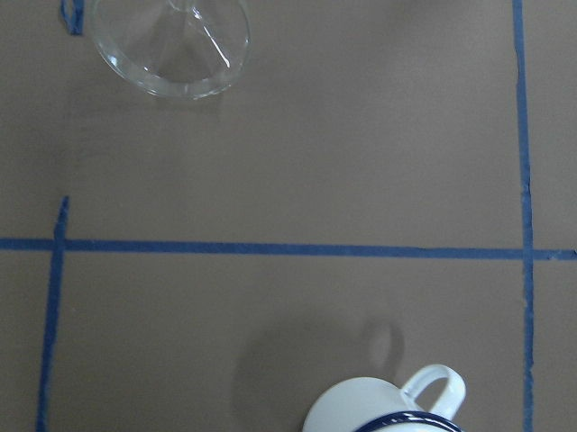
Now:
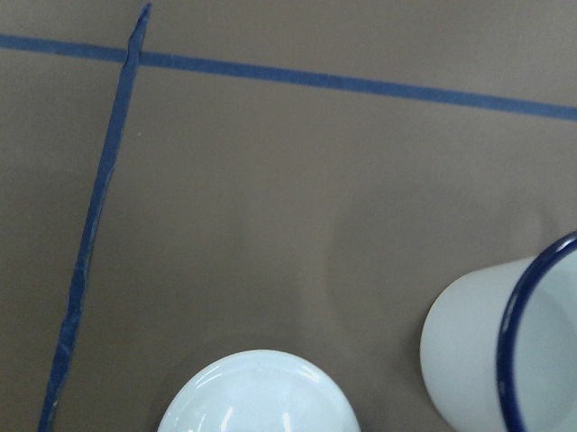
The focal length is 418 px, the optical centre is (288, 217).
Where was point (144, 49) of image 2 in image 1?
[68, 236]
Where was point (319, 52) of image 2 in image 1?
[215, 223]
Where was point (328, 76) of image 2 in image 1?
[224, 243]
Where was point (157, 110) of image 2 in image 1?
[86, 289]
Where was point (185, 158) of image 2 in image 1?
[114, 328]
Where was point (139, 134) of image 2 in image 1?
[74, 312]
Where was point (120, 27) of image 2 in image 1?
[43, 217]
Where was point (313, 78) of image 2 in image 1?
[211, 247]
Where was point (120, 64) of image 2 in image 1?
[49, 252]
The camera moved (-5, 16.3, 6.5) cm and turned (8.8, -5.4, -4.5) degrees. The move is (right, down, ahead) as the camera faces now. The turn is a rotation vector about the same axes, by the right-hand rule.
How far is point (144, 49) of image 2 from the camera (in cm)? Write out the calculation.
Match in image 1: (68, 236)
Lens distortion: small
Corrected for the turn = (68, 236) rotated by (-8.8, 5.4, 4.5) degrees = (110, 284)
Parallax in y = 284 - 49 = 235 px
Pixels from centre = 284 - 217 = 67 px
Depth = (focal length · move down - pixels from centre · move ahead) / parallax = (418 · 16.3 - 67 · 6.5) / 235 = (6813.4 - 435.5) / 235 = 6377.9 / 235 = 27.1 cm
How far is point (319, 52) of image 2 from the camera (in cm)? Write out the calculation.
Match in image 1: (215, 223)
Lens distortion: small
Corrected for the turn = (215, 223) rotated by (-8.8, 5.4, 4.5) degrees = (252, 283)
Parallax in y = 283 - 52 = 231 px
Pixels from centre = 283 - 217 = 66 px
Depth = (focal length · move down - pixels from centre · move ahead) / parallax = (418 · 16.3 - 66 · 6.5) / 231 = (6813.4 - 429) / 231 = 6384.4 / 231 = 27.6 cm
